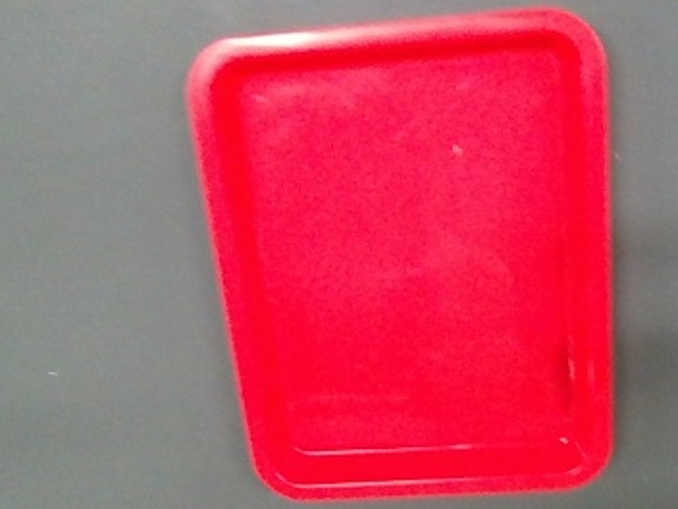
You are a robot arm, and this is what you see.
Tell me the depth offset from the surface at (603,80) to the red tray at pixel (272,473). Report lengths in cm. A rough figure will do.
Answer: Approx. 11 cm.
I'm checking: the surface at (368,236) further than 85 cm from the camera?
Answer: No.
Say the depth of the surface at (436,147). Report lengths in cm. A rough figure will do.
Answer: Approx. 50 cm.
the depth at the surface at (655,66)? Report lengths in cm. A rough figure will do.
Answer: Approx. 47 cm.
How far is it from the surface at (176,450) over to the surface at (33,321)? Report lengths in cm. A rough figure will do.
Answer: Approx. 15 cm.
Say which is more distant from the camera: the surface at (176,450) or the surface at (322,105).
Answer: The surface at (176,450).
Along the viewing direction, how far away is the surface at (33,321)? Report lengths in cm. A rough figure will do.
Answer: Approx. 59 cm.
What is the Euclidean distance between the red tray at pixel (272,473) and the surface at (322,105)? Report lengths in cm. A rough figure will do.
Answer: Approx. 27 cm.
